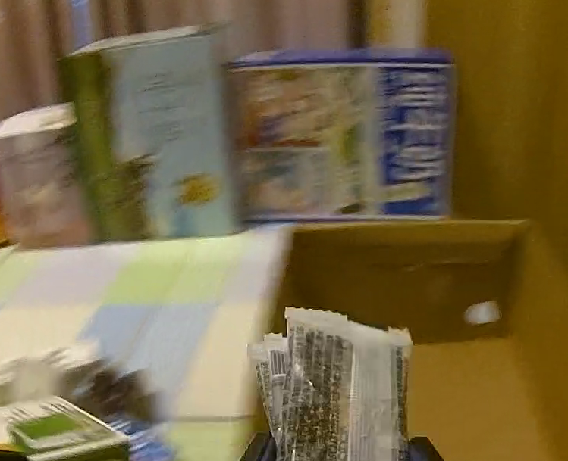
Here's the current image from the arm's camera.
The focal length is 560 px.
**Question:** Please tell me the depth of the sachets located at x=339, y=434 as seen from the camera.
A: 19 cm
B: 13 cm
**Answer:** B: 13 cm

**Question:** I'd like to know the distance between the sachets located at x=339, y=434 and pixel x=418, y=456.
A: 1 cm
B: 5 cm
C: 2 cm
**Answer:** C: 2 cm

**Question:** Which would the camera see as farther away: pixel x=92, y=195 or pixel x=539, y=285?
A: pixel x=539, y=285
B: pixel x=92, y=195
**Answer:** B: pixel x=92, y=195

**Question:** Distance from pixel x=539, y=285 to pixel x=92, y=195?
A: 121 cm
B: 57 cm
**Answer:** B: 57 cm

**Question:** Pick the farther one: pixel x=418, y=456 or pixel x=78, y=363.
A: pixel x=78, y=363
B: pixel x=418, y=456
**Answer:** A: pixel x=78, y=363

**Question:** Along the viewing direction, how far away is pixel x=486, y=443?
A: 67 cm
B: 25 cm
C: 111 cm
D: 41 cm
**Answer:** D: 41 cm

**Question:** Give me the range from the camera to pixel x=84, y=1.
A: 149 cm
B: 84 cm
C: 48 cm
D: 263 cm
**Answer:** A: 149 cm

